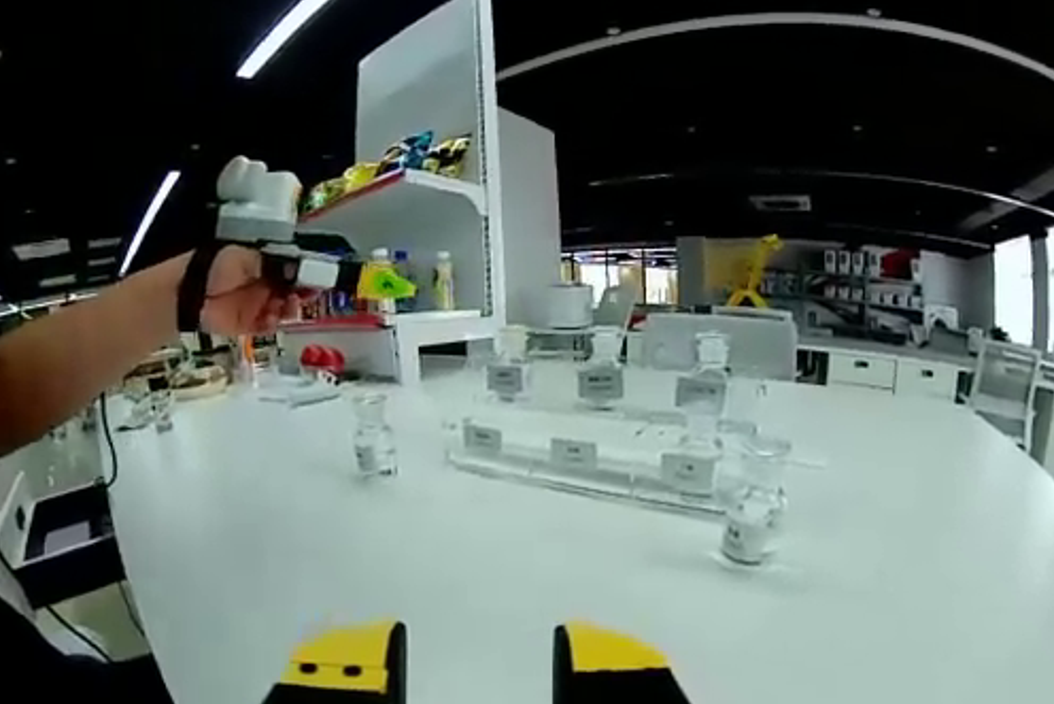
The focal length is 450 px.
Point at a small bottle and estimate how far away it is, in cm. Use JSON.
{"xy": [375, 451], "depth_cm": 46.9}
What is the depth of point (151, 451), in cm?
59.2
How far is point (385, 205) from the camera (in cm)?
119.5
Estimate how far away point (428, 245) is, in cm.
133.7
